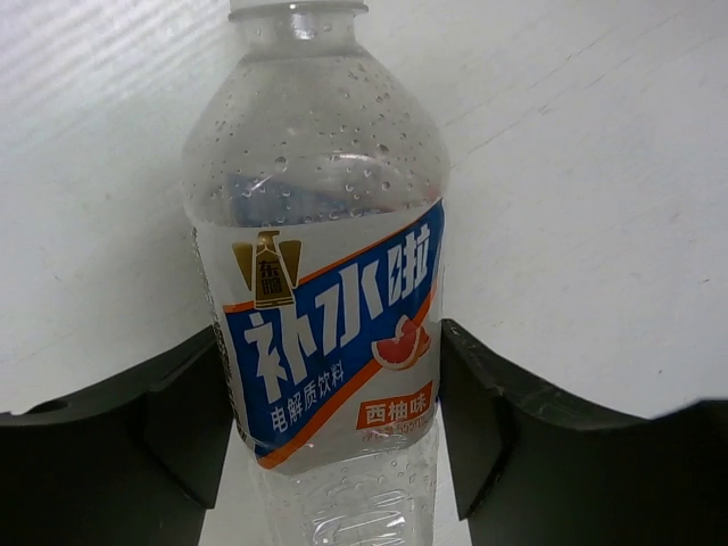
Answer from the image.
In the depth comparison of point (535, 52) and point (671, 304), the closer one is point (535, 52).
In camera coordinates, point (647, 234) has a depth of 8.6 inches.
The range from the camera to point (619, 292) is 9.0 inches.
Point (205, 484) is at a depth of 4.4 inches.
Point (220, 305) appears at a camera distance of 4.1 inches.
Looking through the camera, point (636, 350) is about 9.8 inches away.
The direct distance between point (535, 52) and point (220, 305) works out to 5.9 inches.
